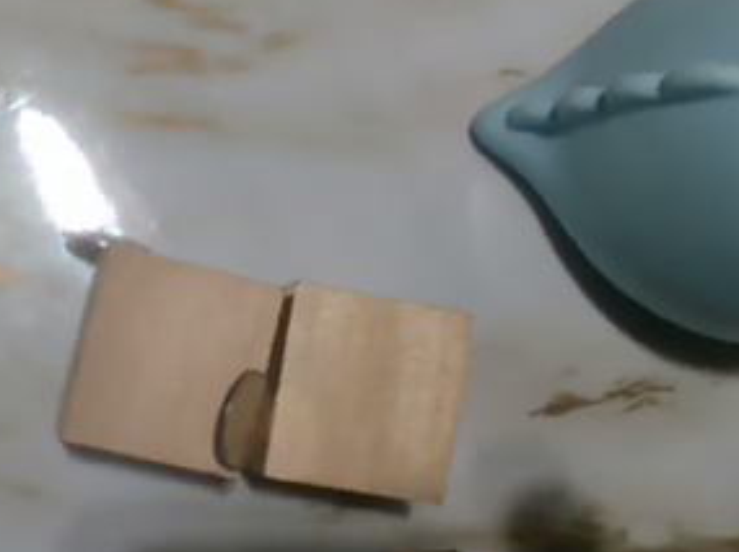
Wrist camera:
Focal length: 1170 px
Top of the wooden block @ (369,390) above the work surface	49mm
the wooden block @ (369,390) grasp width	47mm
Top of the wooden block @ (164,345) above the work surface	49mm
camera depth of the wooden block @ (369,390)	296mm
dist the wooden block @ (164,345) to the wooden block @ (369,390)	53mm
